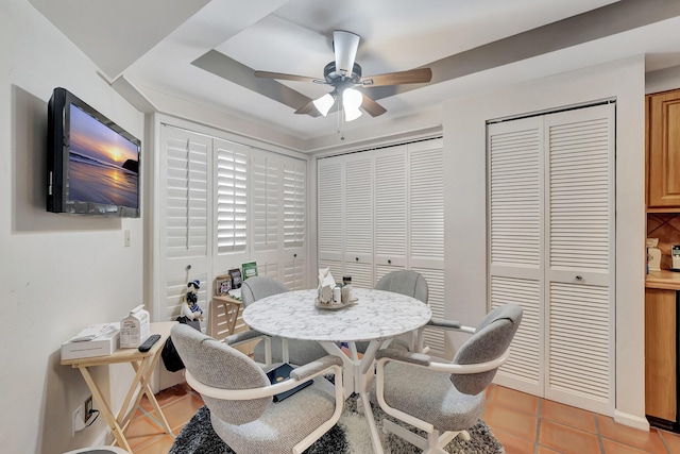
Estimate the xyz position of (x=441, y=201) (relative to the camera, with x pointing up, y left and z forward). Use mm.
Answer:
(248, -988, 2936)

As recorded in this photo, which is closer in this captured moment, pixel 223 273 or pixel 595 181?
pixel 595 181

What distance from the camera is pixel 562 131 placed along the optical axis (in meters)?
2.21

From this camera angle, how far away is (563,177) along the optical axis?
221cm

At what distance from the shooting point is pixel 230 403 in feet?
3.77

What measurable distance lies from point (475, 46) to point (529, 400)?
2.59m

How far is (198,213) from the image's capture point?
8.85 ft

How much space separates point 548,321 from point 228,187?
295 cm

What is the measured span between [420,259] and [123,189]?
2.54 m

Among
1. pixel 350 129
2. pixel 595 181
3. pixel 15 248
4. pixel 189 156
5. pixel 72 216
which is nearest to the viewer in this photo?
pixel 15 248

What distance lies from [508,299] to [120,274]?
2862mm

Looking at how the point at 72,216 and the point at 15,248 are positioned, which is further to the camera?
the point at 72,216

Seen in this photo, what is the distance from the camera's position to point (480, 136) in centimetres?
249

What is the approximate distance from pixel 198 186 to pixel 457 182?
7.49 ft

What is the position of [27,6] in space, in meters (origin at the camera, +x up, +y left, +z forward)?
(0.90, 1.28, 1.24)

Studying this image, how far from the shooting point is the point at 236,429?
4.03 ft

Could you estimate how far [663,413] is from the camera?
1931mm

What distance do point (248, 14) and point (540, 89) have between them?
2.08 m

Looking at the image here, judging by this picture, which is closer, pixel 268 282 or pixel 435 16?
pixel 435 16

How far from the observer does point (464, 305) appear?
257 centimetres

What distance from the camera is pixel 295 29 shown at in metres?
1.81

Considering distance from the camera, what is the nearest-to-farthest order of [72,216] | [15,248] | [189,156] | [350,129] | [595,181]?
[15,248]
[72,216]
[595,181]
[189,156]
[350,129]

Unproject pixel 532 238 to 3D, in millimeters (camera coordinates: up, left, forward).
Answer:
(-90, -1489, 2328)
